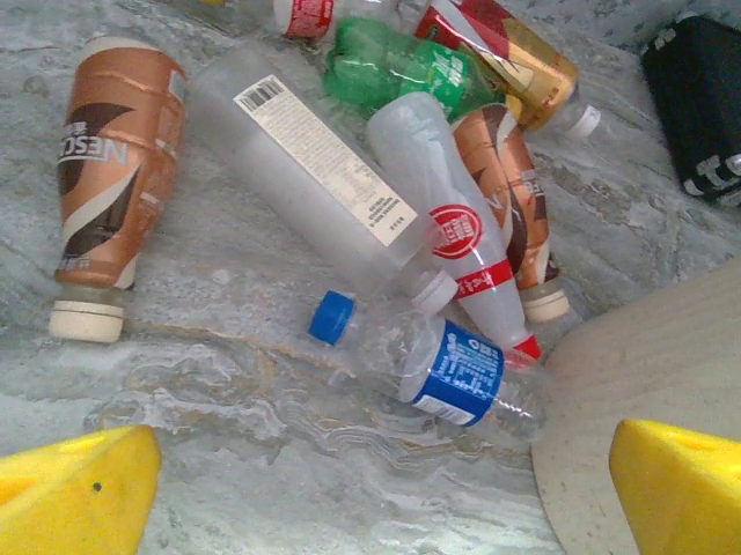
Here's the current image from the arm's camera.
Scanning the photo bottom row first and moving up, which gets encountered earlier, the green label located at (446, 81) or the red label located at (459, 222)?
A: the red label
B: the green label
A: the red label
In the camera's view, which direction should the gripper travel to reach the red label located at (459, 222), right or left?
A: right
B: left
A: right
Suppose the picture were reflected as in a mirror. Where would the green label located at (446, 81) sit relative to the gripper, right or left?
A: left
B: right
A: left
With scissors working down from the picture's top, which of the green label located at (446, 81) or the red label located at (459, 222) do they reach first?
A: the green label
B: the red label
A: the green label
